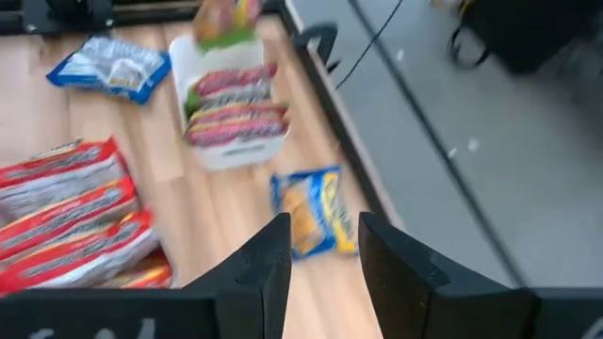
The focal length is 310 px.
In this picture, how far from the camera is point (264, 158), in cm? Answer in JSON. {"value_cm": 46.7}
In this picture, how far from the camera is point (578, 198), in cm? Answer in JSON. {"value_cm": 175.1}
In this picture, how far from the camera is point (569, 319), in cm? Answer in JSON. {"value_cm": 3.6}
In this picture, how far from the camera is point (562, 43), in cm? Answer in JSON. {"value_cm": 184.8}
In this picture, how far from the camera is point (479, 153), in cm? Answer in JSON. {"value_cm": 174.4}
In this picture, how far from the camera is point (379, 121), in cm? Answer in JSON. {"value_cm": 169.7}
